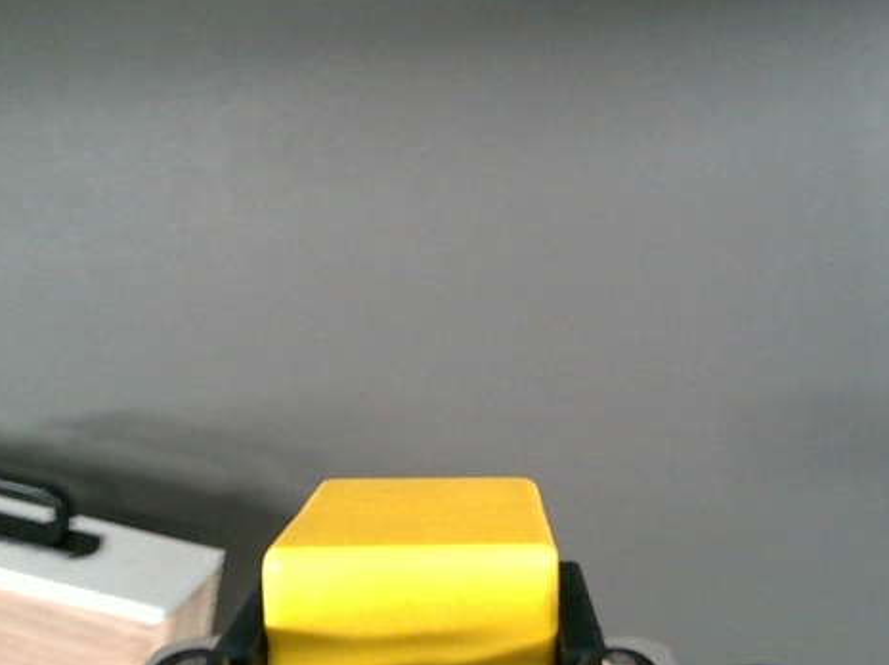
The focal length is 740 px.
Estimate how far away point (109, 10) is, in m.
0.506
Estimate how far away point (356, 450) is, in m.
0.553
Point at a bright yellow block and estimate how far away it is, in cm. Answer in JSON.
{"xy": [410, 589], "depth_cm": 12.4}
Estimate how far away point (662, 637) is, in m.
0.560
